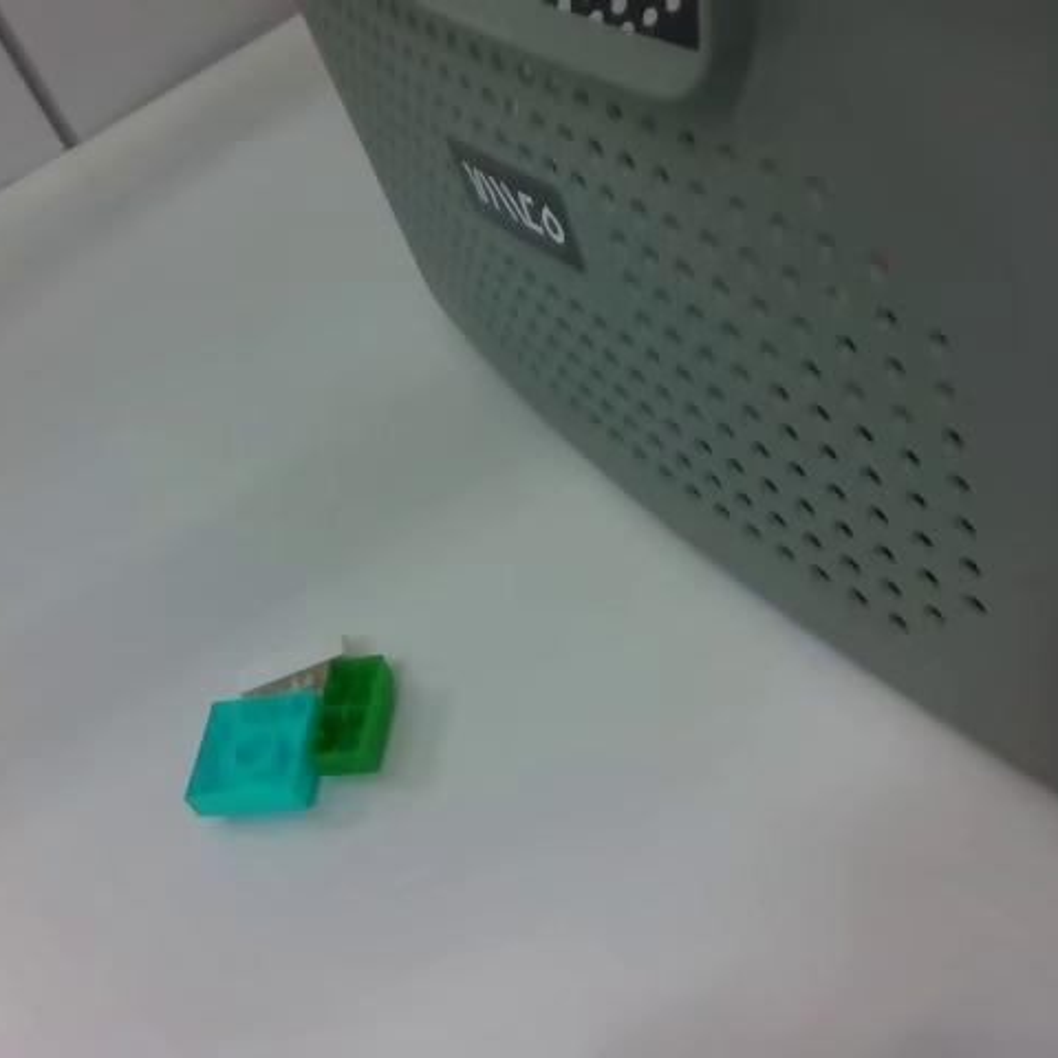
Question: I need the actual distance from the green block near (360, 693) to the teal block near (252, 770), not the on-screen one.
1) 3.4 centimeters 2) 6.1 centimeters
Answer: 1

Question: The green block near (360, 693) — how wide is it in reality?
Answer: 1.9 centimeters.

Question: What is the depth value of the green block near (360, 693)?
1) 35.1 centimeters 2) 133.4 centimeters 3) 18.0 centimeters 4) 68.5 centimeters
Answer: 1

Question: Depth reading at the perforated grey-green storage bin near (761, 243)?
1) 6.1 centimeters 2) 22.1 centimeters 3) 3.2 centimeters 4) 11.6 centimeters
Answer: 2

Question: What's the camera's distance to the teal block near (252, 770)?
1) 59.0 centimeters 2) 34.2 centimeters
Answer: 2

